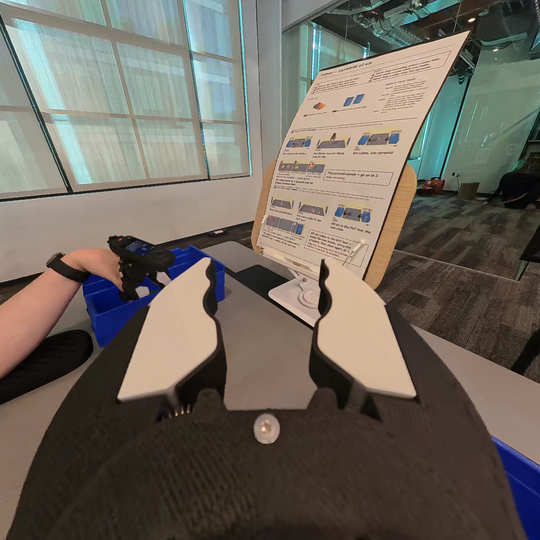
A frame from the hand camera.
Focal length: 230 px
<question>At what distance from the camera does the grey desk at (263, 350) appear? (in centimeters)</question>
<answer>about 45.9 centimeters</answer>
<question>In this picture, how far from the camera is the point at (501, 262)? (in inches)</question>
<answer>about 92.4 inches</answer>
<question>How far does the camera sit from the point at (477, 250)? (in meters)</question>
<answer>about 2.625 meters</answer>
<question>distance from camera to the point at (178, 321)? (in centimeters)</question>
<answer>about 8.3 centimeters</answer>
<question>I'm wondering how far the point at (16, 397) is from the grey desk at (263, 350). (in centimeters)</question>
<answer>about 42.7 centimeters</answer>
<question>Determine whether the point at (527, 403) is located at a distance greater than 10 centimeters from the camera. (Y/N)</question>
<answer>Y</answer>
